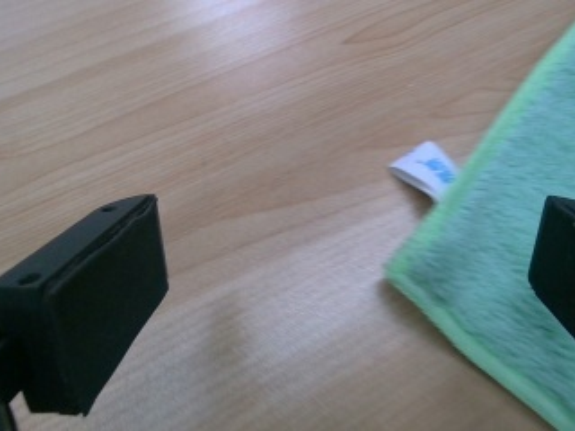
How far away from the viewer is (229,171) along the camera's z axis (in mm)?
152

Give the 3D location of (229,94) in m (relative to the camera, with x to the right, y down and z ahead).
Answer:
(-0.024, -0.052, 0.169)

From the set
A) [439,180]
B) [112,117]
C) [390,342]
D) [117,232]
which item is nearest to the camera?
[117,232]

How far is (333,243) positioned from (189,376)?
61 mm

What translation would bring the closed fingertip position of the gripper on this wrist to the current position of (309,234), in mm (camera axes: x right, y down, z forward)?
(-12, 5, 26)

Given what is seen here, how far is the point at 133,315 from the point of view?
0.080 metres

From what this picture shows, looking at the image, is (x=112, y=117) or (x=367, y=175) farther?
(x=112, y=117)

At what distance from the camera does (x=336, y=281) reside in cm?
12.8

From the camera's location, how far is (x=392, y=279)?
12.6 cm

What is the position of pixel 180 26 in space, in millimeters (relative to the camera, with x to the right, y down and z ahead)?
(-51, -91, 192)

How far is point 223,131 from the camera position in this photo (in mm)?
160

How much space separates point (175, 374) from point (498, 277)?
0.107 m

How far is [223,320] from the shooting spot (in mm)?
127

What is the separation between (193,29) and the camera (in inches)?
7.49

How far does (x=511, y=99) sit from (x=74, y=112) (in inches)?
7.22

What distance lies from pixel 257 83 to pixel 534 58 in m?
0.122

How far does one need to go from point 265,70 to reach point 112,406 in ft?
0.453

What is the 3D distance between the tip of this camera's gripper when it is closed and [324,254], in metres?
0.026

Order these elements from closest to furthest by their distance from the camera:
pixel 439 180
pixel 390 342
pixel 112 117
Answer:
pixel 390 342, pixel 439 180, pixel 112 117

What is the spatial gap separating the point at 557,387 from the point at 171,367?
0.377 ft

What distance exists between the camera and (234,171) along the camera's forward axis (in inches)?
5.96

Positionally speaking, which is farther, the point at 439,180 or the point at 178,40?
the point at 178,40

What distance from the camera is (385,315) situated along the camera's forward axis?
121 mm

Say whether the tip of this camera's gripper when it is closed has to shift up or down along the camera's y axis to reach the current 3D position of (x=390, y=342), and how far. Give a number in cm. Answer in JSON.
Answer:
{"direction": "down", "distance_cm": 3.7}

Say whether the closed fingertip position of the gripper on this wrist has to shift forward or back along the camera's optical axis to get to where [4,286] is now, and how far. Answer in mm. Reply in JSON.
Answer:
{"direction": "back", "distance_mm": 51}

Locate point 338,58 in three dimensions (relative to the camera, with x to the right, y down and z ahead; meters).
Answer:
(0.023, -0.070, 0.172)
